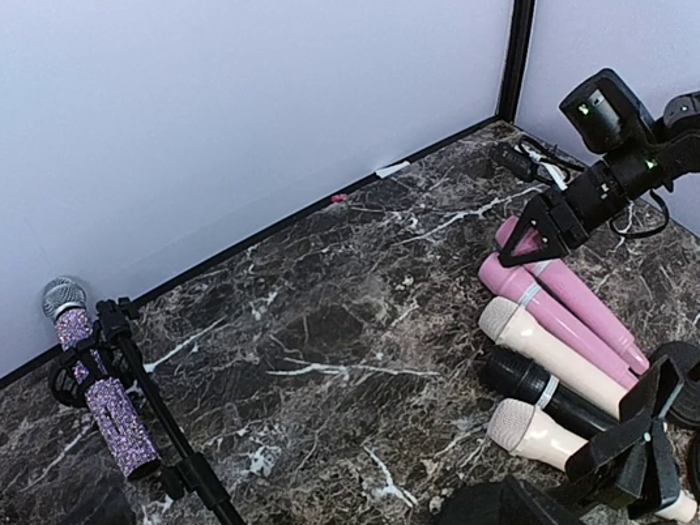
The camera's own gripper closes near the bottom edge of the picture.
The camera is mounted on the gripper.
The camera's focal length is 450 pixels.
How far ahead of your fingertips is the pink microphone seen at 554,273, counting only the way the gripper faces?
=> 34.6 cm.
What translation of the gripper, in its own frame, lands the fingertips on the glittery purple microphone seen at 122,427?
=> 15.7 cm to the left / 16.7 cm down / 19.9 cm forward.
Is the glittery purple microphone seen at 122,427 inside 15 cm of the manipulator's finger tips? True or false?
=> False.
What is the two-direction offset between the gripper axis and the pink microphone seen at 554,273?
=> 27.1 cm to the right / 8.7 cm down.
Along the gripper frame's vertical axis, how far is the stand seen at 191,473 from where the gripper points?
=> 14.8 cm down.
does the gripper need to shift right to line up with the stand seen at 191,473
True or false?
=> False.
